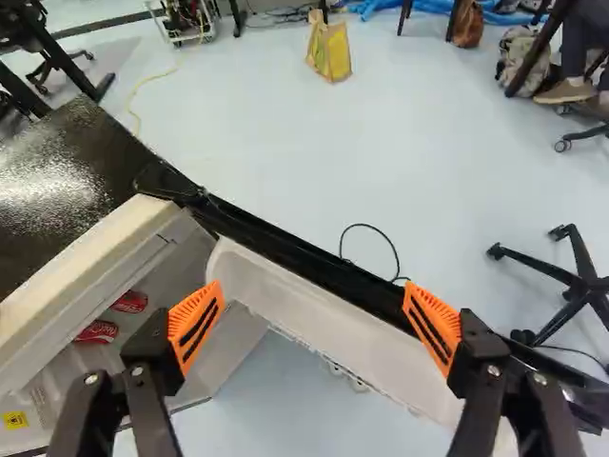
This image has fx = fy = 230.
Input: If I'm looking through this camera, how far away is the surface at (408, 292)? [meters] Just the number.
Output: 0.178
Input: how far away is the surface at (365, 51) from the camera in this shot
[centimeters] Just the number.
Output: 196.9
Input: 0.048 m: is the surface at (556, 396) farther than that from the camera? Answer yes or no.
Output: Yes.
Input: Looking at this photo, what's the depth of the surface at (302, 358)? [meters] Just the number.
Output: 0.907
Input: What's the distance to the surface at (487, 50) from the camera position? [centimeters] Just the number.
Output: 188.7
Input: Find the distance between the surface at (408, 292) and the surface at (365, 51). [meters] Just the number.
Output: 2.478
